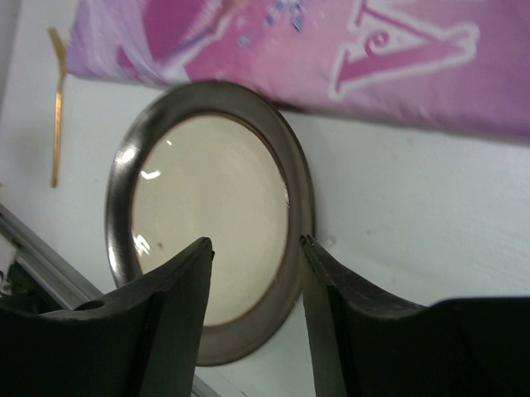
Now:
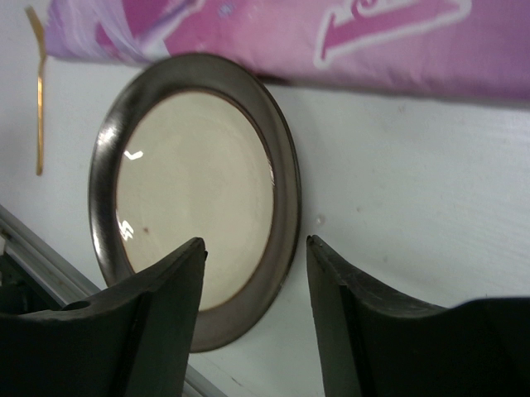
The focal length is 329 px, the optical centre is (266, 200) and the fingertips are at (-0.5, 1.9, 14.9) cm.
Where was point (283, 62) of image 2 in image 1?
[299, 92]
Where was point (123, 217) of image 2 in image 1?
[138, 232]
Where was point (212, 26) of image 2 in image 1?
[231, 55]
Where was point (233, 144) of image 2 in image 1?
[248, 166]
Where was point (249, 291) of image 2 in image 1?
[263, 308]
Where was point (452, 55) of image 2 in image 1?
[458, 94]
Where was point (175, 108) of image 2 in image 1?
[193, 131]
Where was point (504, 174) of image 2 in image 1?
[507, 205]
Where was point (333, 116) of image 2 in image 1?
[345, 143]
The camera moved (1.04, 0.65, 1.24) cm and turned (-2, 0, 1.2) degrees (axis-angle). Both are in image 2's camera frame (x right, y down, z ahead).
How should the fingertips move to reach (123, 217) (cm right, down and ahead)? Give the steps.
Same point in image 1: (138, 232)
Lens distortion: small
Corrected for the turn = (138, 232) rotated by (2, 0, -1.2) degrees = (139, 223)
Shift in x = 139 − 123 = 16 px
Pixels from centre = 139 − 266 = -127 px
Depth = (focal length × move right − pixels from centre × move ahead) / shift = (329 × 1.04 − (-127) × 1.24) / 16 = (342.16 − (-157.48)) / 16 = 499.64 / 16 = 31.2 cm
Right of the camera = (x − centre x) × depth / focal length = (123 − 266) × 31.2 / 329 = -13.6 cm
Down from the camera = (y − centre y) × depth / focal length = (217 − 200) × 31.2 / 329 = 1.6 cm
From the fingertips = (right, down, depth) − fingertips = (-13.6, 1.6, 31.2) − (-0.5, 1.9, 14.9) = (-13.1, -0.3, 16.3) cm
Between the fingers? no
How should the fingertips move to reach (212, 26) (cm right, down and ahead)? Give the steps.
Same point in image 1: (231, 55)
Lens distortion: small
Corrected for the turn = (231, 55) rotated by (2, 0, -1.2) degrees = (227, 42)
Shift in y = 42 − 26 = 16 px
Pixels from centre = 42 − 200 = -158 px
Depth = (focal length × move down − pixels from centre × move ahead) / shift = (329 × 0.65 − (-158) × 1.24) / 16 = (213.85 − (-195.92)) / 16 = 409.77 / 16 = 25.6 cm
Right of the camera ≈ -4.3 cm
Down from the camera ≈ -13.8 cm
From the fingertips = (right, down, depth) − fingertips = (-4.3, -13.8, 25.6) − (-0.5, 1.9, 14.9) = (-3.8, -15.7, 10.7) cm
Between the fingers? no
